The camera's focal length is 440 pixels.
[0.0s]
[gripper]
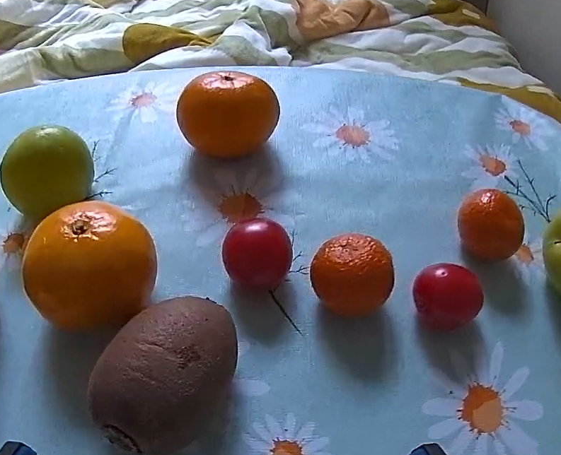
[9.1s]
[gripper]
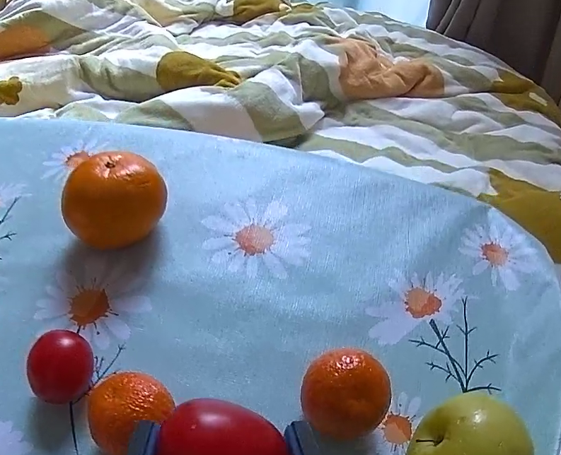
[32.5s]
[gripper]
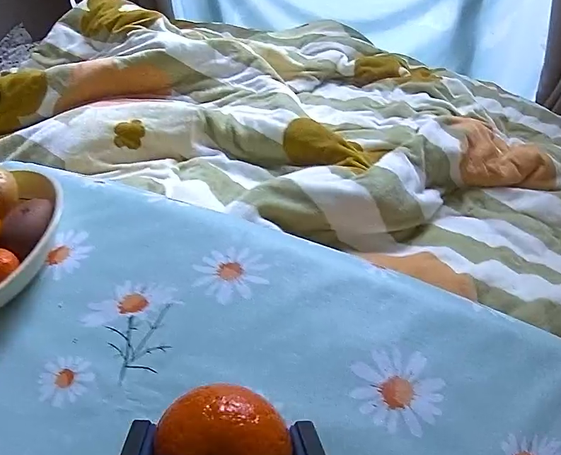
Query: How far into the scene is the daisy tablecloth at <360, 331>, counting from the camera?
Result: Approximately 0.279 metres.
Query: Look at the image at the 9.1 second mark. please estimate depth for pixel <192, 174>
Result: Roughly 0.280 metres.
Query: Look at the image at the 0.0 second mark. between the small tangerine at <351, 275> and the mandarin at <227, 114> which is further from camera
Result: It's the mandarin.
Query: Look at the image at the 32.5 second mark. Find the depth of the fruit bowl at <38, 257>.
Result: Its depth is about 0.296 metres.
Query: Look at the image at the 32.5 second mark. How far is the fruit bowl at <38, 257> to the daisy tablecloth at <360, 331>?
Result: Just about 0.243 metres.
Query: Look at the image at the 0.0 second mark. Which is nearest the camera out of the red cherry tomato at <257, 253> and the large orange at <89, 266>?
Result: The nearer one is the large orange.
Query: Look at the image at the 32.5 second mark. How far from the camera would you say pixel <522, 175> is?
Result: About 0.725 metres from the camera.
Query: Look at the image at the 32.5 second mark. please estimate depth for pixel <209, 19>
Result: It's roughly 1.561 metres from the lens.
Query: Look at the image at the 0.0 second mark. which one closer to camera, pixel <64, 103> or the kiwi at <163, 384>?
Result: the kiwi at <163, 384>
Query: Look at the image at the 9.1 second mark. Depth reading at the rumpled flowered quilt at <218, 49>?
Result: Its depth is about 0.861 metres.
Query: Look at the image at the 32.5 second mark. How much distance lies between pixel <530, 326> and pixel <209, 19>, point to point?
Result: ~1.618 metres
